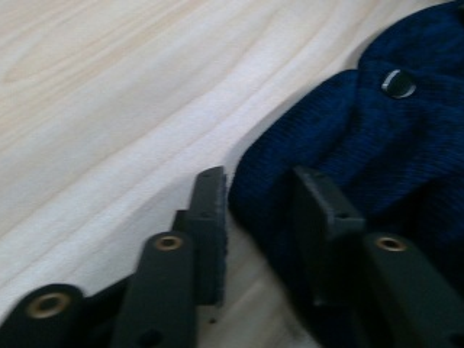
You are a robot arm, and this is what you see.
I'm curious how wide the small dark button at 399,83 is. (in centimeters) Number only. 1.1
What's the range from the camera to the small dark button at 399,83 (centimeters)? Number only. 11.3
